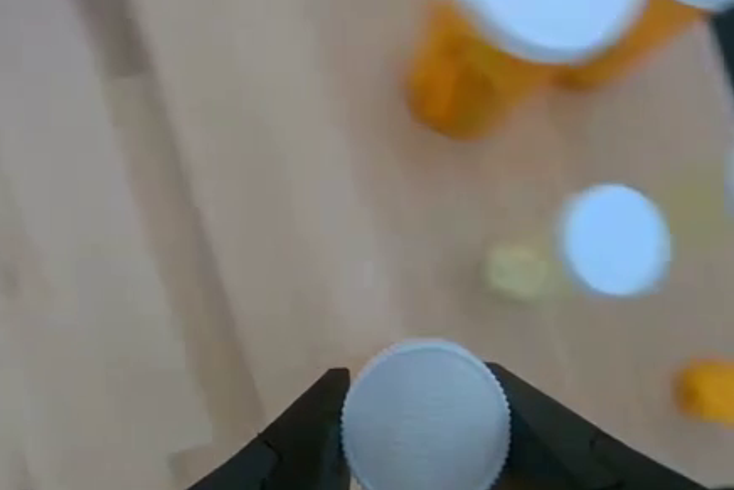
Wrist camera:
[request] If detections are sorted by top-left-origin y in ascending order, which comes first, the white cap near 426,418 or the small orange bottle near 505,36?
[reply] The small orange bottle.
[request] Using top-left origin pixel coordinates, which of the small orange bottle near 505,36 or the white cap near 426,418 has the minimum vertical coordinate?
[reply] The small orange bottle.
